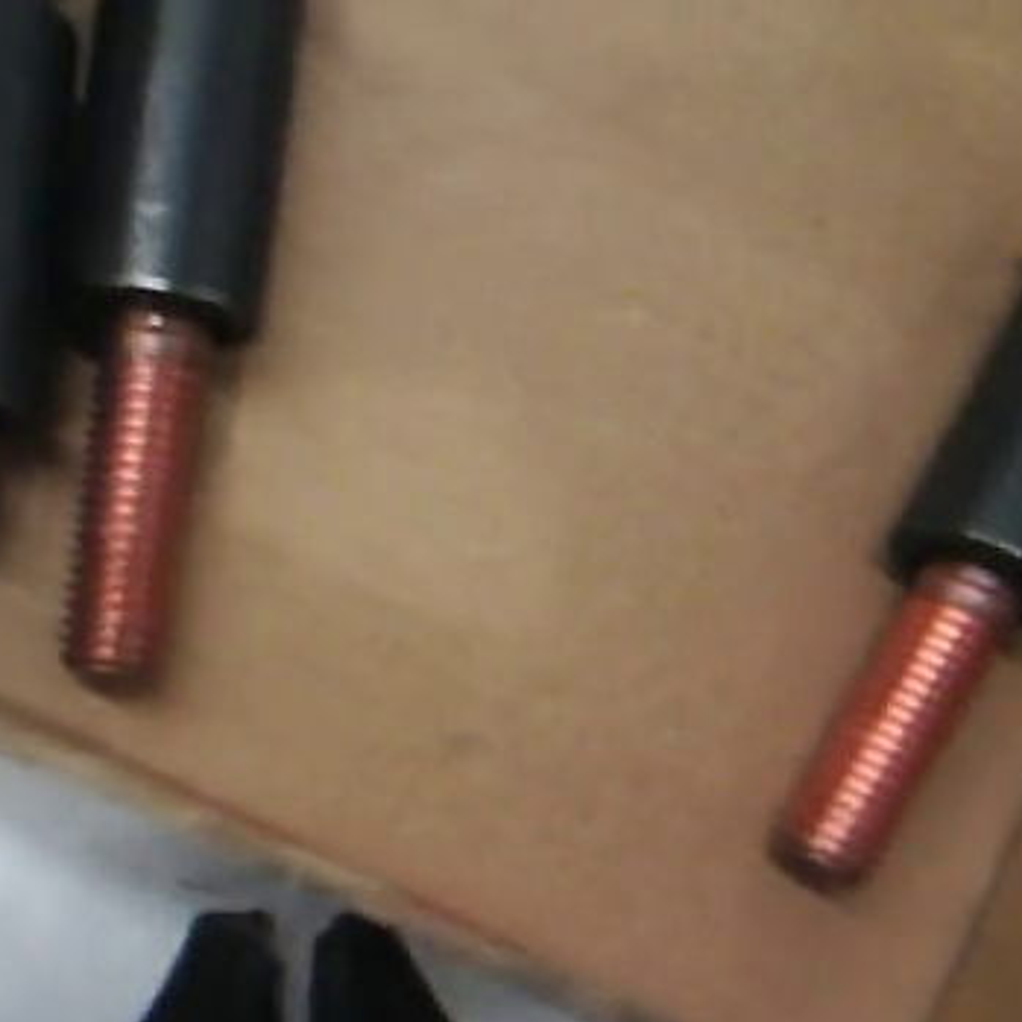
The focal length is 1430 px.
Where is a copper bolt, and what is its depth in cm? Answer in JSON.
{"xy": [941, 645], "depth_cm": 13.4}
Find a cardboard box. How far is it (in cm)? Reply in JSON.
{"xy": [648, 279], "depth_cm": 14.2}
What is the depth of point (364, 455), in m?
0.134
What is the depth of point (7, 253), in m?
0.115
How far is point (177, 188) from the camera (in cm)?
11.9
